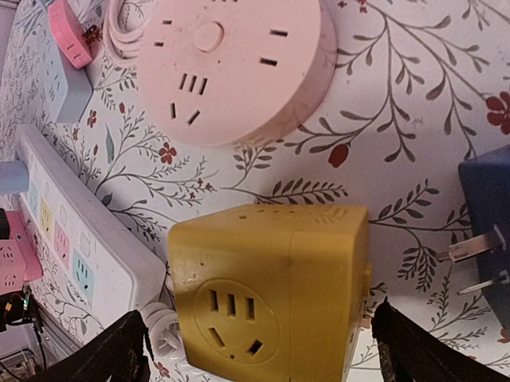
Input: Is the plug at pixel x=484, y=174 closer to the image's right edge than to its left edge?
Output: yes
Input: With only leftward moves allowed in the camera's view, which of the yellow cube socket at pixel x=272, y=278 or the plug at pixel x=484, y=174 should be moved to close the gap between them?
Output: the plug
